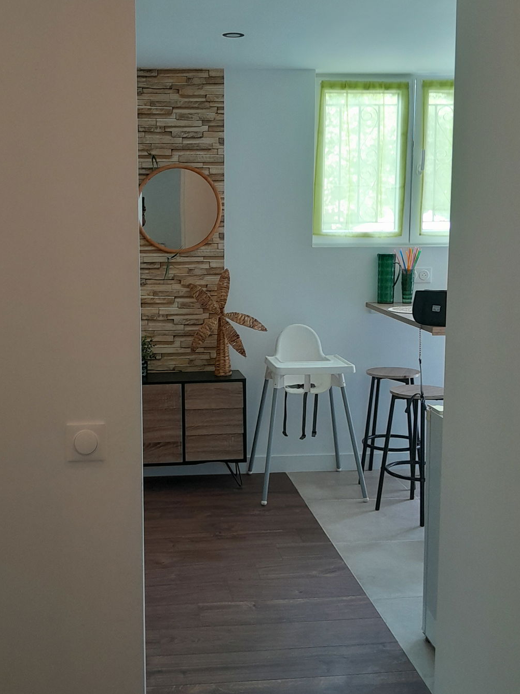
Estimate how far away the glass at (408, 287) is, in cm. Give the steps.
Endpoints: (407, 270), (407, 304)
Physical size ≈ 19.9 cm
Size in pixels = 304 − 270 = 34 px
Focal length ≈ 830 px
Depth = focal length × physical size / size in pixels = 830 × 19.9 / 34 = 485.8 cm
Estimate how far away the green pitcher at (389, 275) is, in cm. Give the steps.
Endpoints: (388, 253), (388, 303)
Physical size ≈ 28.9 cm
Size in pixels = 303 − 253 = 50 px
Depth = focal length × physical size / size in pixels = 830 × 28.9 / 50 = 479.7 cm
